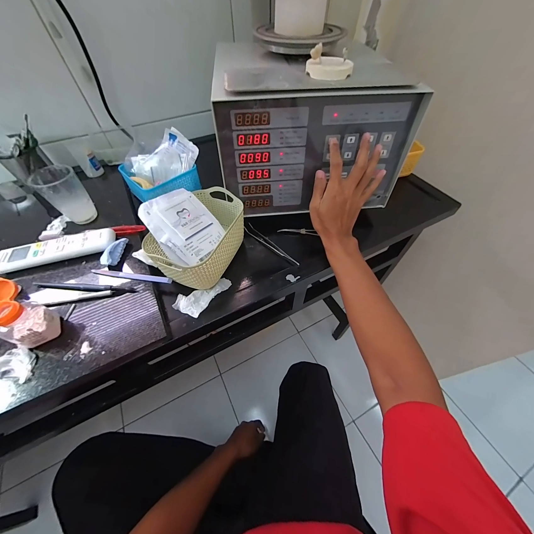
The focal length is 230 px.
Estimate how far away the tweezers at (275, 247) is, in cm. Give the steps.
Edges: (244, 223), (297, 265)
True span parallel to the image plane ≈ 13.1 cm
Span in pixels = sqrt((297 - 244)^2 + (265 - 223)^2) = 68 px
Distance from the camera = focal length * true span / span in pixels = 230 * 13.1 / 68 = 44.3 cm
